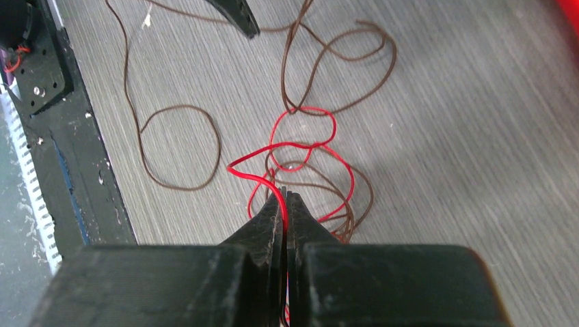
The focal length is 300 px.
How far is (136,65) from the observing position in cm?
28.2

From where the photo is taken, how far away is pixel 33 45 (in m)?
0.321

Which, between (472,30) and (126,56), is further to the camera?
(126,56)

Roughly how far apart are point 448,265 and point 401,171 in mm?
175

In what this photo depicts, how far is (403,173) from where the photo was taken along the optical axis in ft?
0.650

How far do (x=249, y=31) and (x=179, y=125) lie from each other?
127 millimetres

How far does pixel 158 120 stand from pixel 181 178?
5.9cm

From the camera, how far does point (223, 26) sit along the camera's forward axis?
0.247m

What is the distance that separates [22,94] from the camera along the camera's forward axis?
32.8 centimetres

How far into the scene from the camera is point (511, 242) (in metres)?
0.176

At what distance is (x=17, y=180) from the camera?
34.1cm

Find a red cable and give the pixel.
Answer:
[260, 179]

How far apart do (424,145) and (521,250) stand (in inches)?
3.30

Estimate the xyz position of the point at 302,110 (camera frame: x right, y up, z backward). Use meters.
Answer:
(0.010, 0.040, -0.223)

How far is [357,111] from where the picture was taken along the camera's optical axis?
0.209 m

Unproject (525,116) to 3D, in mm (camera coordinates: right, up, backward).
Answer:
(141, 28, -174)

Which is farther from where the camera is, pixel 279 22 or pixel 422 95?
pixel 279 22

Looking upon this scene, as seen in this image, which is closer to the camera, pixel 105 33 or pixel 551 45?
pixel 551 45
